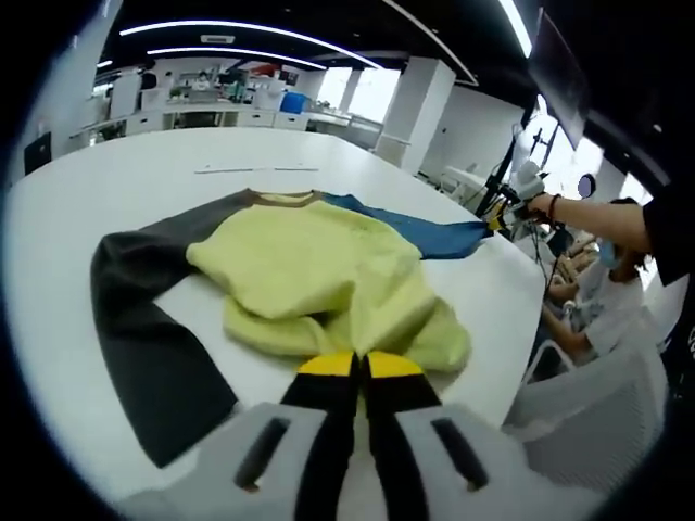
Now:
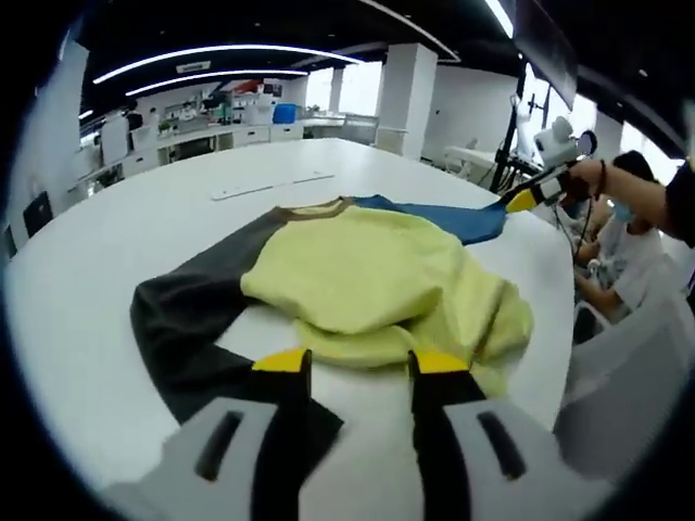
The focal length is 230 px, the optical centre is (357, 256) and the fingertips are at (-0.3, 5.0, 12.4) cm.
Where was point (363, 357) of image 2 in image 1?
[275, 343]
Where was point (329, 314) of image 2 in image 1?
[256, 295]
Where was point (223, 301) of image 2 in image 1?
[171, 264]
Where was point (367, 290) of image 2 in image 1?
[303, 281]
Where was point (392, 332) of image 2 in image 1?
[303, 323]
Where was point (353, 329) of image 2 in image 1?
[273, 314]
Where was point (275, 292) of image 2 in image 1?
[215, 266]
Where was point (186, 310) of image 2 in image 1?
[139, 266]
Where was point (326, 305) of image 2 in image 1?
[256, 287]
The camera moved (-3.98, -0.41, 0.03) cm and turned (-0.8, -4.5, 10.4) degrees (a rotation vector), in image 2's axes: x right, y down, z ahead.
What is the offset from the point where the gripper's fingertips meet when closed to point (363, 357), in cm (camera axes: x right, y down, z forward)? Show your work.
In image 1: (275, 343)
Lens distortion: too large to triangulate
Depth by eye ≈ 15.6 cm
Right of the camera ≈ 0.5 cm
Down from the camera ≈ 7.4 cm
From the fingertips = (right, down, depth) − fingertips = (0.5, 7.4, 15.6) − (-0.3, 5.0, 12.4) = (0.8, 2.4, 3.2) cm
Between the fingers? no
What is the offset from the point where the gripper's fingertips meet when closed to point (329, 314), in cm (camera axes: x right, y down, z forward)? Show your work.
In image 1: (256, 295)
Lens distortion: too large to triangulate
Depth by eye ≈ 18.8 cm
Right of the camera ≈ -2.3 cm
Down from the camera ≈ 4.9 cm
From the fingertips = (right, down, depth) − fingertips = (-2.3, 4.9, 18.8) − (-0.3, 5.0, 12.4) = (-2.0, -0.1, 6.4) cm
Between the fingers? no
